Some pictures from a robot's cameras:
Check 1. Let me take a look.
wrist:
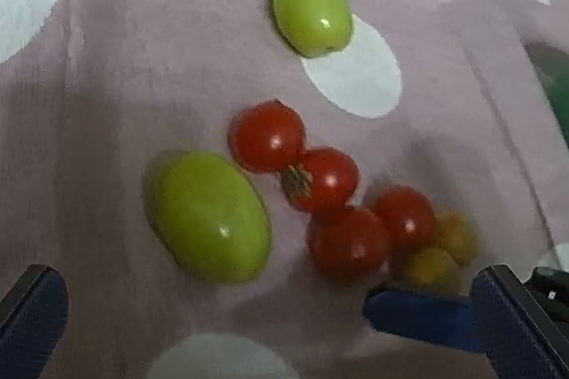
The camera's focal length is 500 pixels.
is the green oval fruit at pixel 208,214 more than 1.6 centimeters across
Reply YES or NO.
YES
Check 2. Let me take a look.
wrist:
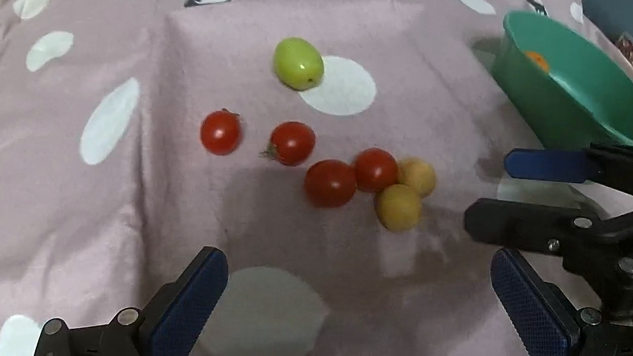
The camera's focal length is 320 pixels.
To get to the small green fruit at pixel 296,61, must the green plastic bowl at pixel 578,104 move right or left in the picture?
Left
